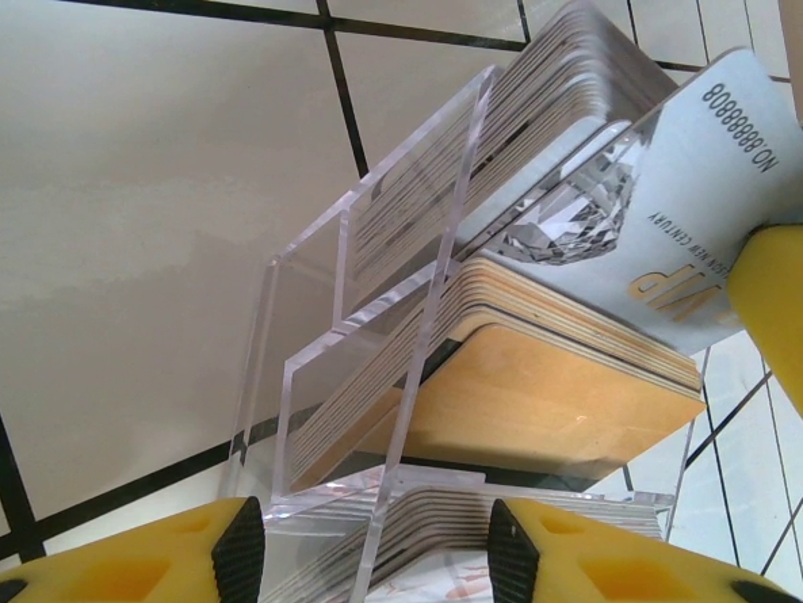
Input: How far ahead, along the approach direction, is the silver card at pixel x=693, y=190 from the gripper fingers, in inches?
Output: 0.8 in.
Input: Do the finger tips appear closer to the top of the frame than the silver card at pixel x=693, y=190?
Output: No.
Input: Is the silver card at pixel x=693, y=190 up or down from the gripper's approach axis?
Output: It's up in the gripper's frame.
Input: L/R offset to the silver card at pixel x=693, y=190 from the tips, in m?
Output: I'd say 0.052 m right.
